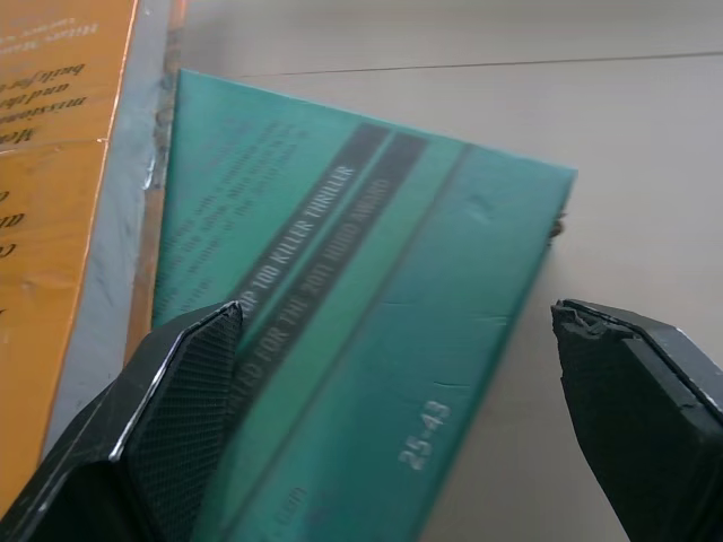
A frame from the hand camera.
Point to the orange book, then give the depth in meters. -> (57, 169), 0.112 metres
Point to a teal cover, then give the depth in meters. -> (363, 329), 0.099 metres
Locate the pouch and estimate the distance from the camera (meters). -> No pouch in this image.
